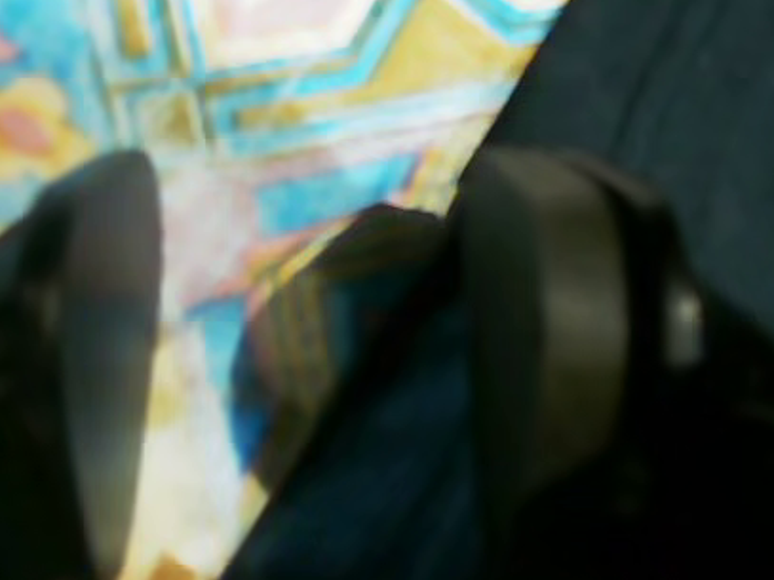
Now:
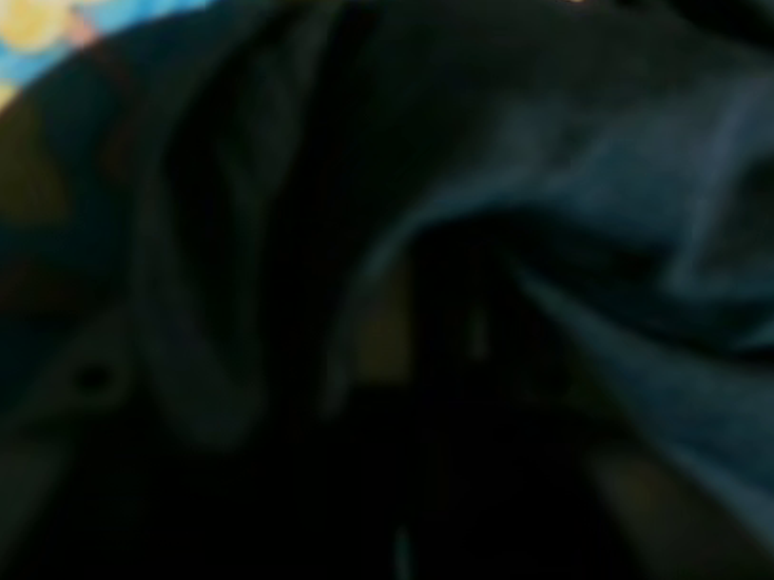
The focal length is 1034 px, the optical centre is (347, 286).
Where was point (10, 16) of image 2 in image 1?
out of view
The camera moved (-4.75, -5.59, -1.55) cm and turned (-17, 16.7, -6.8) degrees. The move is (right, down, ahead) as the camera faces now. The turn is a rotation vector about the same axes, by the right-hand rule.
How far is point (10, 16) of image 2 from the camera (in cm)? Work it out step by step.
Match in image 1: out of view, so can't triangulate
Depth: about 8.8 cm
